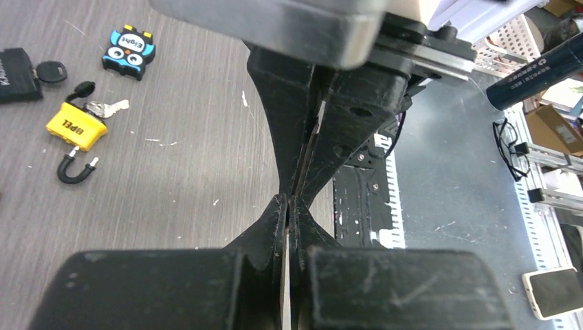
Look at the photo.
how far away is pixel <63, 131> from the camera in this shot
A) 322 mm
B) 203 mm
A
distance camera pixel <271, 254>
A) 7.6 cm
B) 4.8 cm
A
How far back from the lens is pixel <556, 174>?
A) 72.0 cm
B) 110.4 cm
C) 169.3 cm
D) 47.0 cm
A
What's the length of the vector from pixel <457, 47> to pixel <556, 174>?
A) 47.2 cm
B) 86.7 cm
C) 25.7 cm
B
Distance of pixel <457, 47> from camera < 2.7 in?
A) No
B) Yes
A
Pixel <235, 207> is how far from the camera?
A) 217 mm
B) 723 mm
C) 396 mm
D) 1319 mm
C
